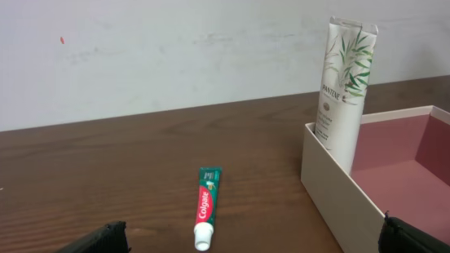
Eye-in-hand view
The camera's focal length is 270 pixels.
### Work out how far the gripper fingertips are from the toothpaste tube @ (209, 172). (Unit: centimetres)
29.9 centimetres

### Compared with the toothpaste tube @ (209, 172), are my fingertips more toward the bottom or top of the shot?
bottom

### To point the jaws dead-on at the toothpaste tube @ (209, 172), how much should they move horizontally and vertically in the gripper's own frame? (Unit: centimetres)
left by 5.8 centimetres, then down by 14.2 centimetres

